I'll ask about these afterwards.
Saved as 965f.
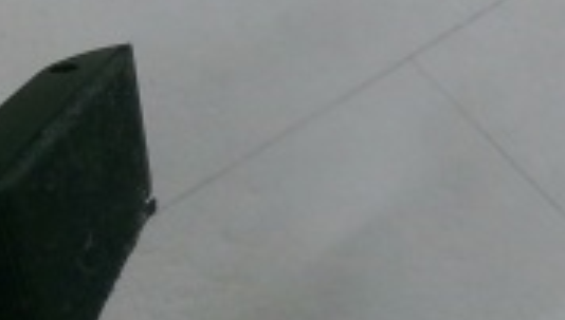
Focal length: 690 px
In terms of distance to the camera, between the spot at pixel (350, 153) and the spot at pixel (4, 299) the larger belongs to the spot at pixel (350, 153).
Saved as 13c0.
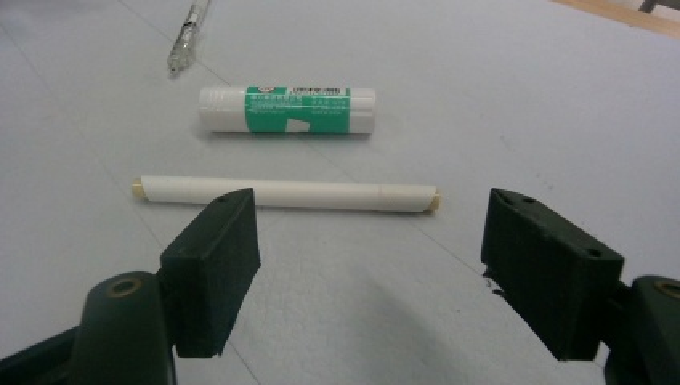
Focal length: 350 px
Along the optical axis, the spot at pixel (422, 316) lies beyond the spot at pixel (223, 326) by 6.7 cm.
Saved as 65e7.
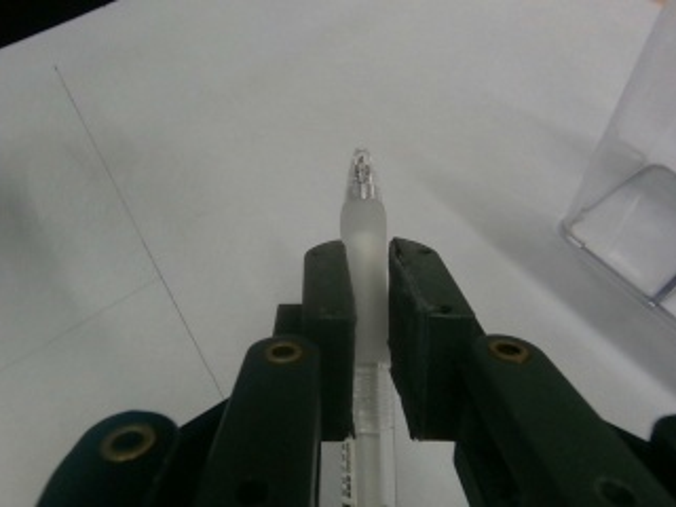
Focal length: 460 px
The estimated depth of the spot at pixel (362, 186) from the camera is 10.5 cm.
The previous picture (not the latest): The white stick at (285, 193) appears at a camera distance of 16.8 cm.
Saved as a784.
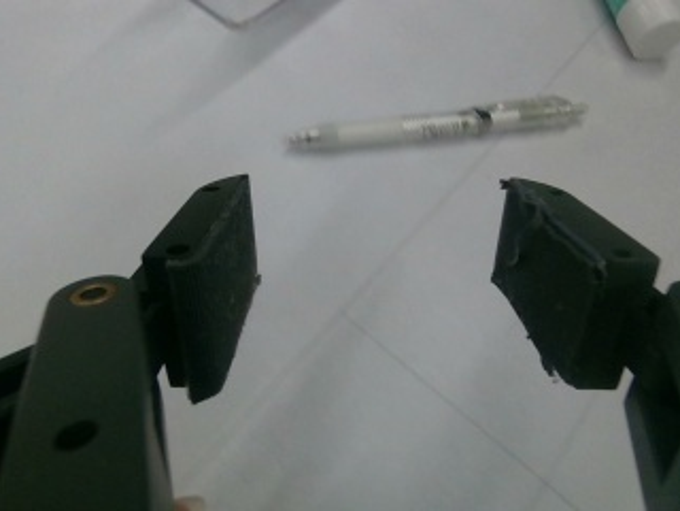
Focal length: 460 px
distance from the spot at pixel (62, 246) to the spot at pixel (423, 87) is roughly 17.9 cm
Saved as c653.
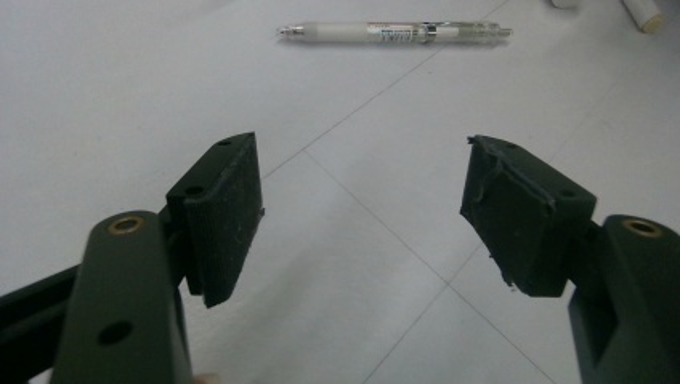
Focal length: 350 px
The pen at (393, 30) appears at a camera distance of 21.1 cm.
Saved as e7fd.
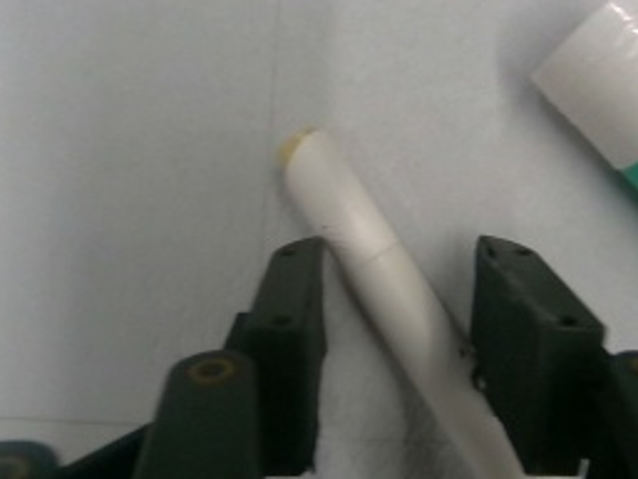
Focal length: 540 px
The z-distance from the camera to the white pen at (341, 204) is 10.4 cm.
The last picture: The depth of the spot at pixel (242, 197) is 11.6 cm.
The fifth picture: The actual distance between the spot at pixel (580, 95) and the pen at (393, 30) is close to 11.9 cm.
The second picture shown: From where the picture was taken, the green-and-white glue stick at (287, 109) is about 19.1 cm away.
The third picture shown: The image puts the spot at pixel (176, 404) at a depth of 16.2 cm.
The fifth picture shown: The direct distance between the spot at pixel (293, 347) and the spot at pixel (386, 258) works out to 5.3 cm.
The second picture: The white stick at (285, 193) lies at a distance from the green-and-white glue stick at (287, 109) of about 5.1 cm.
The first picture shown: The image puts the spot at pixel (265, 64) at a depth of 18.0 cm.
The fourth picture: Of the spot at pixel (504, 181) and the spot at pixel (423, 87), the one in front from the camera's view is the spot at pixel (504, 181).
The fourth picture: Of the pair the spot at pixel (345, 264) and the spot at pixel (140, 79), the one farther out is the spot at pixel (140, 79).
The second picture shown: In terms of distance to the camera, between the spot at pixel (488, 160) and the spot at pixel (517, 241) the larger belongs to the spot at pixel (488, 160).
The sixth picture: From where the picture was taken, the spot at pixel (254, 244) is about 11.5 cm away.
